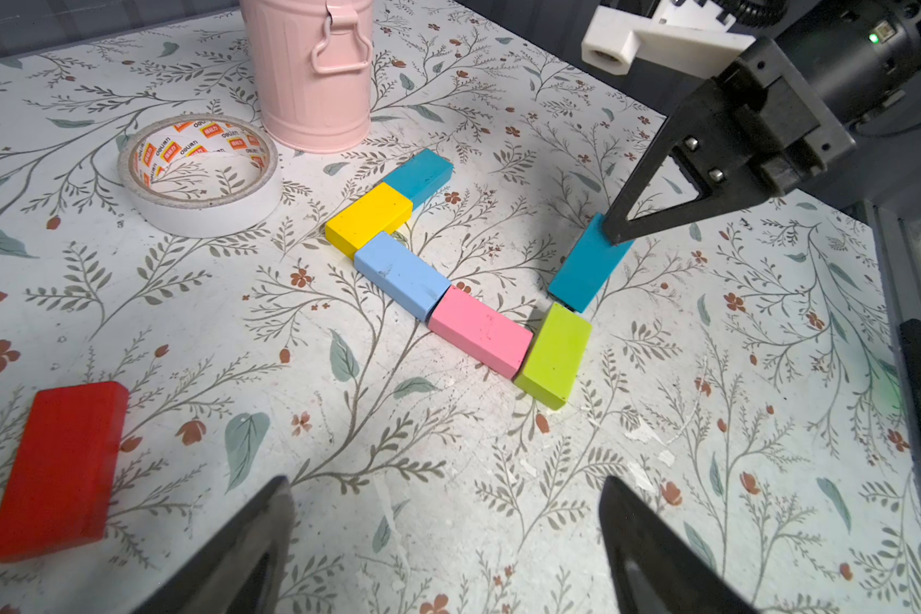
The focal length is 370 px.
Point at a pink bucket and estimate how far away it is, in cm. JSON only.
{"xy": [309, 16], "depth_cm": 23.0}
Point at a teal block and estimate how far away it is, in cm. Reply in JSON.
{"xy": [418, 179], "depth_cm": 29.2}
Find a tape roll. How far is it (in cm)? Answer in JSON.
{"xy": [199, 163], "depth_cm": 27.3}
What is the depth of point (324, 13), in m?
0.231
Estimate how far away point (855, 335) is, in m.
0.318
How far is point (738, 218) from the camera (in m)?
0.383
